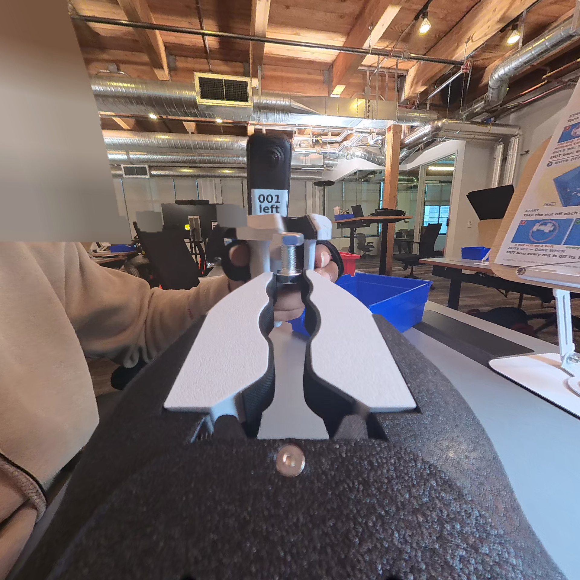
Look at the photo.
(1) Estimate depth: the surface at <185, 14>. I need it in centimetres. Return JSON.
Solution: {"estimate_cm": 275.4}
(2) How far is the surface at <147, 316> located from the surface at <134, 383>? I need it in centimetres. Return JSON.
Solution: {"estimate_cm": 35.6}
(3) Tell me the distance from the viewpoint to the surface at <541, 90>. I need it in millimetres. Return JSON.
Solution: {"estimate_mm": 3296}
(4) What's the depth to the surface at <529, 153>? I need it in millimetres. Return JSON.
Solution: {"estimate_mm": 4066}
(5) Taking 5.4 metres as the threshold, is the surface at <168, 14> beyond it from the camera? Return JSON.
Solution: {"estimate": false}
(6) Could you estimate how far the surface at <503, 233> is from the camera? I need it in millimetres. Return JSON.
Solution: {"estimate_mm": 404}
